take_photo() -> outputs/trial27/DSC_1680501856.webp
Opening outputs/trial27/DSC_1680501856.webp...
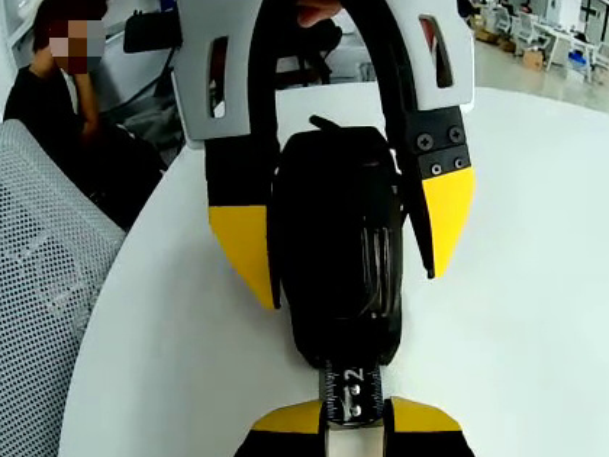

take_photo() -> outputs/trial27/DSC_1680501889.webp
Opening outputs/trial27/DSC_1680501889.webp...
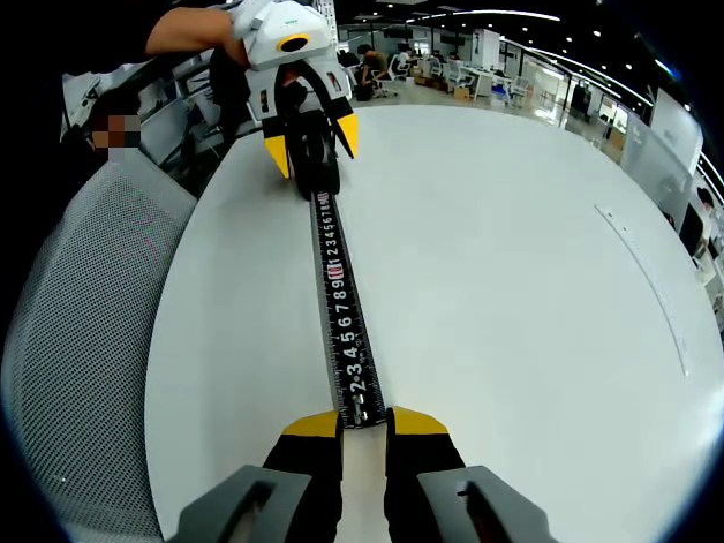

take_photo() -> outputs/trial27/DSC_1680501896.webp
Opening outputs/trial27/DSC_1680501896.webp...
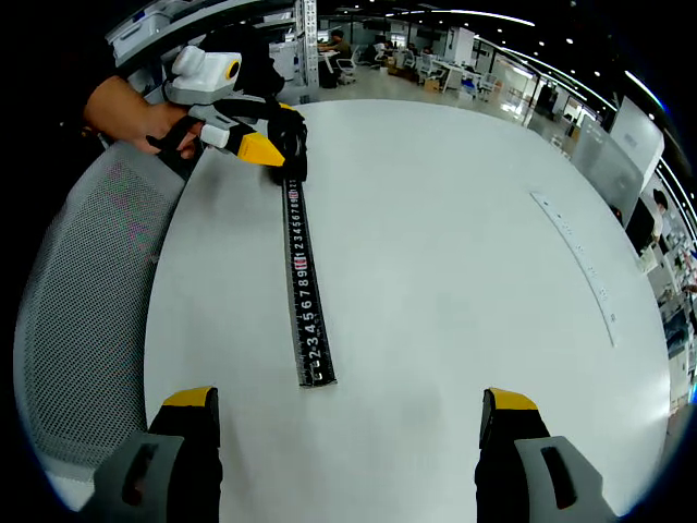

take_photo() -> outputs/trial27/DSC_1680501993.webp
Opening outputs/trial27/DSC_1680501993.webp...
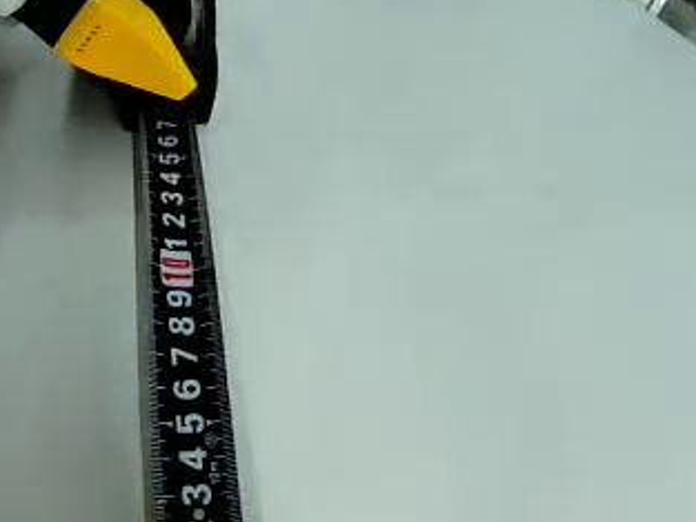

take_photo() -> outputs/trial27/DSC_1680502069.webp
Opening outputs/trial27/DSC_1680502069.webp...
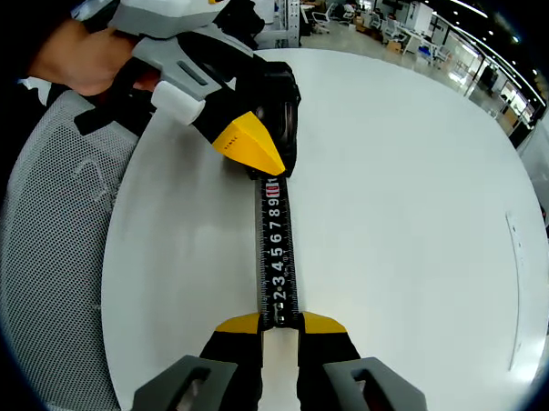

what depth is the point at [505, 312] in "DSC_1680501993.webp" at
Around 17.4 cm
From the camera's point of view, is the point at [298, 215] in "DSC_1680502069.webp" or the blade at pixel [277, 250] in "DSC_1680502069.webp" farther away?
The point at [298, 215] in "DSC_1680502069.webp"
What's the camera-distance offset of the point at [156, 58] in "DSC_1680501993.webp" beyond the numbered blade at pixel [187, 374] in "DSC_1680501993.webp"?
Around 2.6 cm
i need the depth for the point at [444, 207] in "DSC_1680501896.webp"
Around 24.3 cm
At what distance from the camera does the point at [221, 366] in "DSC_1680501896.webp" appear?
Around 15.6 cm
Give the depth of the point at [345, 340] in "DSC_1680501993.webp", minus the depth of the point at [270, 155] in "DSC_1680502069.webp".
2.5 cm
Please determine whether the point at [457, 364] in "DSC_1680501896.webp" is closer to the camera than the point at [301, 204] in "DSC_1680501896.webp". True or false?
True
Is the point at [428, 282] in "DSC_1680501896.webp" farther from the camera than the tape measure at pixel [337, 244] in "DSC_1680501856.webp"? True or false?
True
